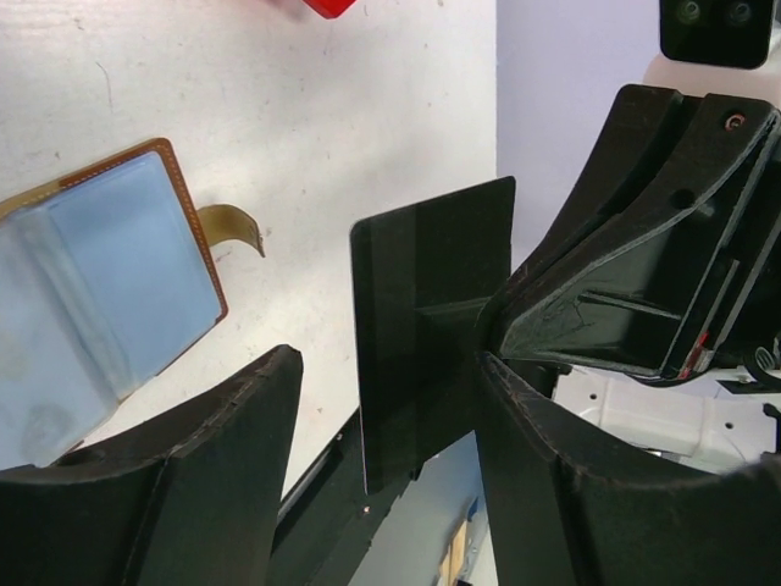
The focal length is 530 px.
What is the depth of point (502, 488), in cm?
10.3
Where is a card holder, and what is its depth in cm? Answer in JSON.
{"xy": [53, 298], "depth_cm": 21.1}
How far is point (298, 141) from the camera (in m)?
0.35
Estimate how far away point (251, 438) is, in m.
0.11
